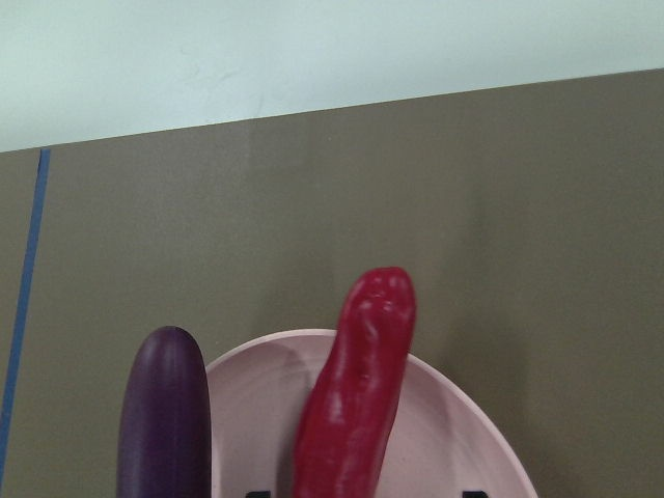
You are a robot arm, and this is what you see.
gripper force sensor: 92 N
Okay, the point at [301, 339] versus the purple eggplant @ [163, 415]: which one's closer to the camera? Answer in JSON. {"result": "purple eggplant @ [163, 415]"}
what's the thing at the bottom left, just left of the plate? It's a purple eggplant, possibly a toy one.
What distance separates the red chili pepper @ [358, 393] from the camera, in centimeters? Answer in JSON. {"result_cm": 20.7}
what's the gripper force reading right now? 92 N
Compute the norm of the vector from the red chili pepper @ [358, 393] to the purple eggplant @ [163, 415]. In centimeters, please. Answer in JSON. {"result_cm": 8.2}
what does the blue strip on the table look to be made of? adhesive tape
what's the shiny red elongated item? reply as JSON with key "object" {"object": "red pepper"}
